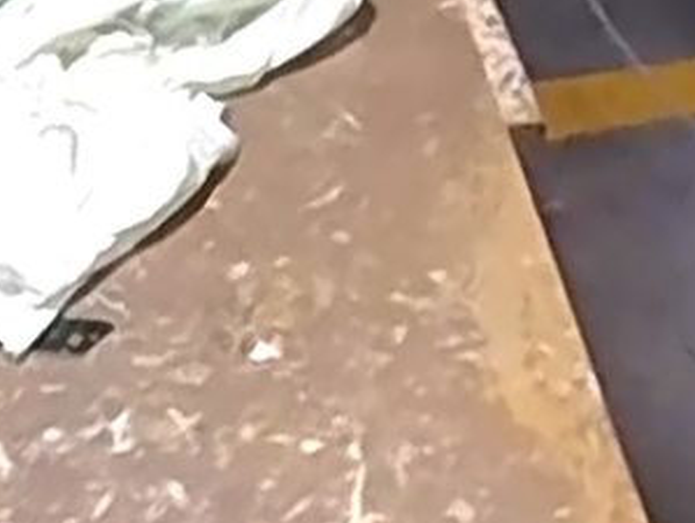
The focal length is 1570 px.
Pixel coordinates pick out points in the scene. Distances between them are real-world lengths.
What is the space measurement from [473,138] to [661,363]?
116.3cm

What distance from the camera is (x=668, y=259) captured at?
176.3 cm

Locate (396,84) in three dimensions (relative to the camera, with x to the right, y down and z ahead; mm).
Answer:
(21, -75, 665)

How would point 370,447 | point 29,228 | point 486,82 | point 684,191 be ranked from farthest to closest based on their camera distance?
point 684,191
point 486,82
point 29,228
point 370,447

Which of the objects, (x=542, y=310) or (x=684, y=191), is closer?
(x=542, y=310)

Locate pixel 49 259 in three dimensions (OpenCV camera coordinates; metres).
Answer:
(-0.107, -0.001, 0.585)

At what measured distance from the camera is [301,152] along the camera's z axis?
0.634m

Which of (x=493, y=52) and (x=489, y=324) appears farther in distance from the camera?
(x=493, y=52)

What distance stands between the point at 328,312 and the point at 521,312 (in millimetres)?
70

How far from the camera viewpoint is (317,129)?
64.5 cm

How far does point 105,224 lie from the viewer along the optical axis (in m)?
0.594

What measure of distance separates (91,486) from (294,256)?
11.6 centimetres

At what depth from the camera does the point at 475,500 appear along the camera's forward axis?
1.695 feet

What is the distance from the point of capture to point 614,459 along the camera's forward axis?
52.1 cm

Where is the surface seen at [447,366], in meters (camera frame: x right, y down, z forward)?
(0.035, 0.037, 0.557)

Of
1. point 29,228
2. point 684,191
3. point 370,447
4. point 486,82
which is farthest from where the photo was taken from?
point 684,191

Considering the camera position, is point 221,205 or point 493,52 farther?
point 493,52

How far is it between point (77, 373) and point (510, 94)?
0.758 feet

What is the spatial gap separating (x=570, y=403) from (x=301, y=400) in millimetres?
93

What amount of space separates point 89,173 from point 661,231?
1251mm

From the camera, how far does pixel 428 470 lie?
20.73 inches

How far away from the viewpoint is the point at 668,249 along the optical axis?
1.770 metres

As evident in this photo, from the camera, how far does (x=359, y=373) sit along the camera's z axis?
22.02 inches
